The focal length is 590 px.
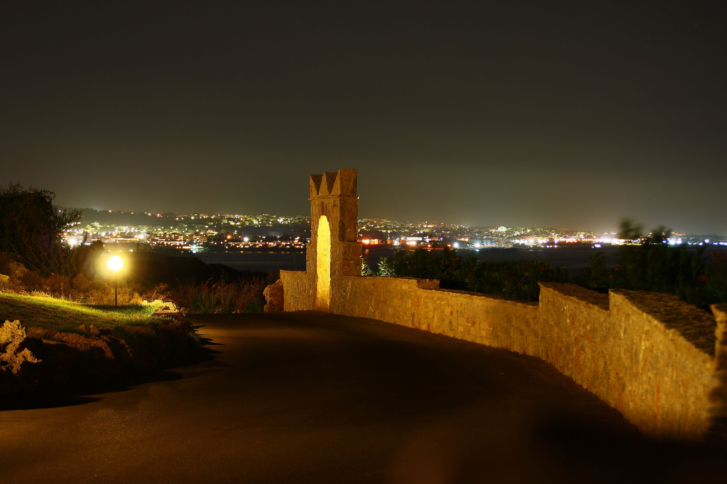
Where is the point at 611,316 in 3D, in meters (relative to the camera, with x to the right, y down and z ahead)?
(2.63, 0.79, 6.29)

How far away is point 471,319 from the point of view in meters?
11.6

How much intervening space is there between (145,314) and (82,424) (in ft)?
20.8

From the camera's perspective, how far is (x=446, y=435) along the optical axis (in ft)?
17.7

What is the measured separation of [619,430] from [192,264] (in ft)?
177

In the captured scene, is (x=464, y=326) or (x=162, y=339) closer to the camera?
(x=162, y=339)

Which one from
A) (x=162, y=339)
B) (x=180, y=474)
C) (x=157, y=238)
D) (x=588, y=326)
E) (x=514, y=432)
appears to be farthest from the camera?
(x=157, y=238)

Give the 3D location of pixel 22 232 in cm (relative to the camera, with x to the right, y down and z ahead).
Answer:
(-1243, -35, 2162)

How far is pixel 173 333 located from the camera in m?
9.58

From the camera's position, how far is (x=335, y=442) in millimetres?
5199

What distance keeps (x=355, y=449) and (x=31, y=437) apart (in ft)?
9.33

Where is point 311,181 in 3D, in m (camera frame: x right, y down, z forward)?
(-1.65, -1.92, 18.77)

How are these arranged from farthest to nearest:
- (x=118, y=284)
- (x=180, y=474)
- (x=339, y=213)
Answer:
(x=118, y=284) > (x=339, y=213) > (x=180, y=474)

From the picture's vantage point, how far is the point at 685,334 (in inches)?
178

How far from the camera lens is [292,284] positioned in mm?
21531

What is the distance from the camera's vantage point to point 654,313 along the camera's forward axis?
5254 mm

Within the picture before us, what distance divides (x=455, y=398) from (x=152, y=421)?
10.9ft

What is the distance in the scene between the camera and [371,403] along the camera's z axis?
670cm

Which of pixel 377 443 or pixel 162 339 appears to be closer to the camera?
pixel 377 443

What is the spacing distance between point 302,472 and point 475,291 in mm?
9542

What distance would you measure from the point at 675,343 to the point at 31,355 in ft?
21.5

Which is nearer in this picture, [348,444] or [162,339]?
[348,444]

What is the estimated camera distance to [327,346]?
11102mm
